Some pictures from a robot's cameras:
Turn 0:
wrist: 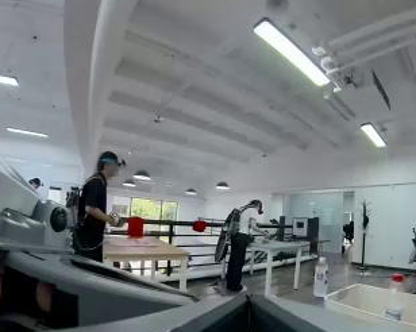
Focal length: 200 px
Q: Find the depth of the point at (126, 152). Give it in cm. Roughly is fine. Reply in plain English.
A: Around 694 centimetres.
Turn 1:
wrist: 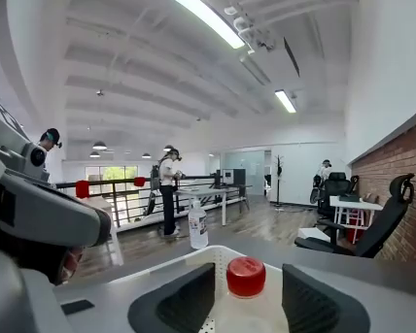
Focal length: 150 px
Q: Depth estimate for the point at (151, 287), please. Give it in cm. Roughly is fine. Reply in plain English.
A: About 21 centimetres from the camera.
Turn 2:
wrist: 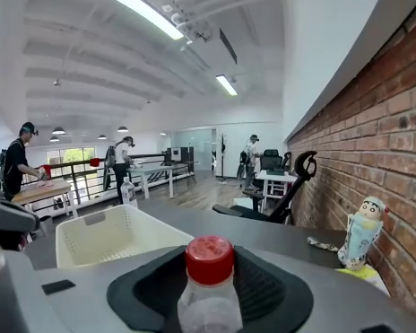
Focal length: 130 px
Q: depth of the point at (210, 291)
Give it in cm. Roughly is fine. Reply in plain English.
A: Its depth is about 7 centimetres.
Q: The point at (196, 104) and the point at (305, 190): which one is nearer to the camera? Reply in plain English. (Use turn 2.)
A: The point at (305, 190), by the look of it.
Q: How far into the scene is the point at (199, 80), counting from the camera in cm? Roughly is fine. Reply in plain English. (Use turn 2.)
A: Approximately 436 centimetres.
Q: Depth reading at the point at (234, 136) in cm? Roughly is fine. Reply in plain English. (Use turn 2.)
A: Depth: 502 centimetres.
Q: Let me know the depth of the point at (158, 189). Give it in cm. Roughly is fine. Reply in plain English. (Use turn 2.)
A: It's about 390 centimetres away.
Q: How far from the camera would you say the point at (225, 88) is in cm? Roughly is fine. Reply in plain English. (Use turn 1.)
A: It's 394 centimetres away.
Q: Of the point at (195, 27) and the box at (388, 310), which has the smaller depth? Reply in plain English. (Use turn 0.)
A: The box at (388, 310), it seems.
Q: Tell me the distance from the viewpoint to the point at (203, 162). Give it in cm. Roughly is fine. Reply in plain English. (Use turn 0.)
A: Approximately 707 centimetres.
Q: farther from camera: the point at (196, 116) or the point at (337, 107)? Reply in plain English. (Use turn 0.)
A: It would be the point at (196, 116).
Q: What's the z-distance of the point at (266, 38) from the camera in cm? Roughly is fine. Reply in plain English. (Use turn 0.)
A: Roughly 187 centimetres.
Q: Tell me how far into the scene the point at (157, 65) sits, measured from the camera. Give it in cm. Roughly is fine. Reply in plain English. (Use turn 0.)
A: Roughly 352 centimetres.
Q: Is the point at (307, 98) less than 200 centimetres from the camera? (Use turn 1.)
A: No
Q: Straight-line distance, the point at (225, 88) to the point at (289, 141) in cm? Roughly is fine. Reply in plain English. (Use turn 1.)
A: Around 266 centimetres, point to point.
